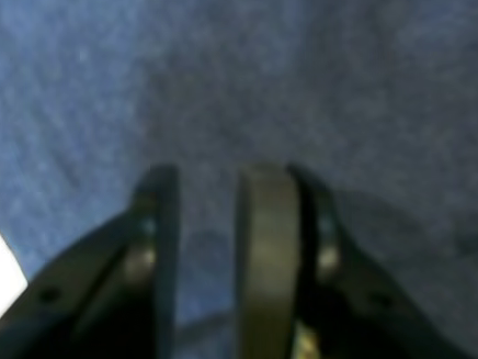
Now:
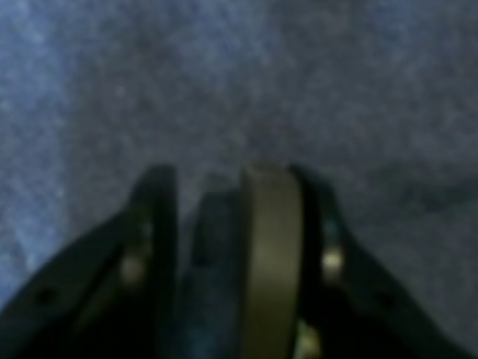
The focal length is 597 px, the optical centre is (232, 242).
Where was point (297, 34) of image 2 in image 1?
[347, 120]
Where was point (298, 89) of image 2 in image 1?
[350, 162]
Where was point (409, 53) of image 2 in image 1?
[439, 129]
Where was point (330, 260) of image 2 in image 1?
on the gripper
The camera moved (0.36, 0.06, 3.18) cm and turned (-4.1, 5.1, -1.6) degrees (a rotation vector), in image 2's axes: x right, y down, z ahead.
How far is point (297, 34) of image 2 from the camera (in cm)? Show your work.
In image 1: (347, 120)
Lens distortion: small
With the camera's turn undone = (347, 120) rotated by (4.1, -5.1, 1.6) degrees = (298, 79)
Shift in y = 79 - 34 = 45 px
Pixels from centre = 79 - 242 = -163 px
Depth = (focal length * move down - pixels from centre * move ahead) / shift = (597 * 0.06 - (-163) * 3.18) / 45 = (35.82 - (-518.34)) / 45 = 554.16 / 45 = 12.3 cm
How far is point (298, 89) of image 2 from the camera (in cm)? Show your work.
In image 1: (350, 162)
Lens distortion: small
With the camera's turn undone = (350, 162) rotated by (4.1, -5.1, 1.6) degrees = (299, 122)
Shift in y = 122 - 89 = 33 px
Pixels from centre = 122 - 242 = -120 px
Depth = (focal length * move down - pixels from centre * move ahead) / shift = (597 * 0.06 - (-120) * 3.18) / 33 = (35.82 - (-381.6)) / 33 = 417.42 / 33 = 12.6 cm
